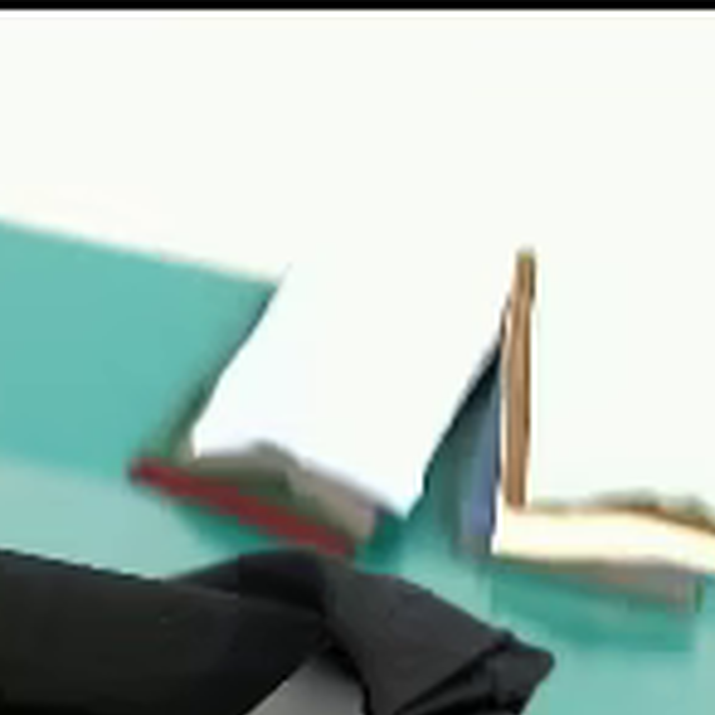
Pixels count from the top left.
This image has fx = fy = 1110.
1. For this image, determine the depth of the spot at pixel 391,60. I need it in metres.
Roughly 0.961 m.
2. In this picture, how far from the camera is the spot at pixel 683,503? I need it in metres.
The spot at pixel 683,503 sits about 0.841 m away.
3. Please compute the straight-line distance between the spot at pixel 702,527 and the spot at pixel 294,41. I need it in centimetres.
About 51.8 cm apart.
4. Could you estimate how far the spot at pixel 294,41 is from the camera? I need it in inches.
It's about 38.0 in away.
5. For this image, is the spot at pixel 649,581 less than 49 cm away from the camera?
No
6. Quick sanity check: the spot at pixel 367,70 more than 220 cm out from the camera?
No
